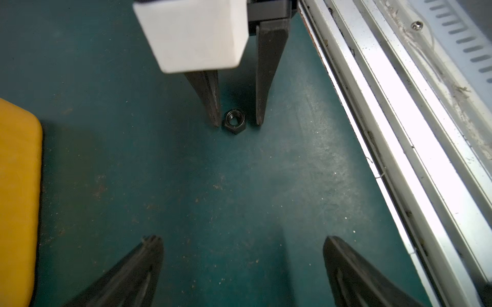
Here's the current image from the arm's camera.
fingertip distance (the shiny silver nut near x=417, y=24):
0.262 metres
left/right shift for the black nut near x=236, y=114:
left: 0.007 metres
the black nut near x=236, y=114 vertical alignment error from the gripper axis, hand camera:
up: 0.038 metres
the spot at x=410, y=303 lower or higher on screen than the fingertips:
lower
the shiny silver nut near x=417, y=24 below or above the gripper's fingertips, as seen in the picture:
above
